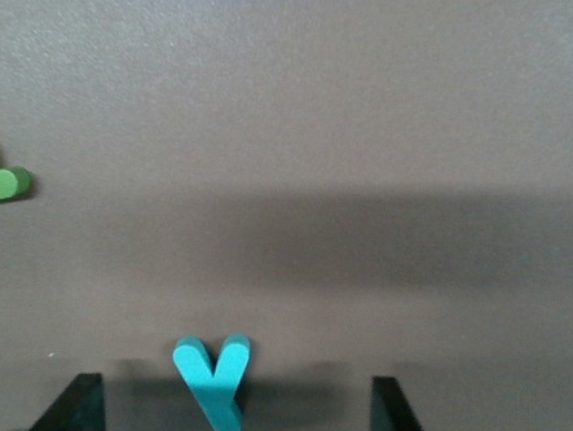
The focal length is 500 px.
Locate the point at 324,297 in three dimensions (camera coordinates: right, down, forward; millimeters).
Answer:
(12, 26, 159)

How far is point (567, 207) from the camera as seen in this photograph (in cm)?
15.5

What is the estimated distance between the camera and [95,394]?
0.469 feet

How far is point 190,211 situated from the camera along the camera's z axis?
0.504ft

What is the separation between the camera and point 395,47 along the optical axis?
14.7 cm

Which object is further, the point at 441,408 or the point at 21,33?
the point at 441,408

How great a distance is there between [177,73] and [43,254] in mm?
71

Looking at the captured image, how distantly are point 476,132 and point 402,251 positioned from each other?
0.139 ft

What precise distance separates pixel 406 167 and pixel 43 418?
0.121 m

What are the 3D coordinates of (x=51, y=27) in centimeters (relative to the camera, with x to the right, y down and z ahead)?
(-6.9, -5.5, 14.4)

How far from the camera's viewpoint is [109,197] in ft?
0.501

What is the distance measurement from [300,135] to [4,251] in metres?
0.100

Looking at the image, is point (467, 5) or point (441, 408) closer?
point (467, 5)

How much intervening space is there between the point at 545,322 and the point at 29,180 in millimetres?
167

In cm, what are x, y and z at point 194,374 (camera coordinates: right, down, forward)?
(-2.8, 4.9, 15.3)

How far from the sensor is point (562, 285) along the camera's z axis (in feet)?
0.523

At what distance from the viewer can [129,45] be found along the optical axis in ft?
0.478

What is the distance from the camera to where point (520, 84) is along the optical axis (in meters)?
0.149

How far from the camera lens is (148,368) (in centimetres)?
16.2

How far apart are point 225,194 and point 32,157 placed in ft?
0.197
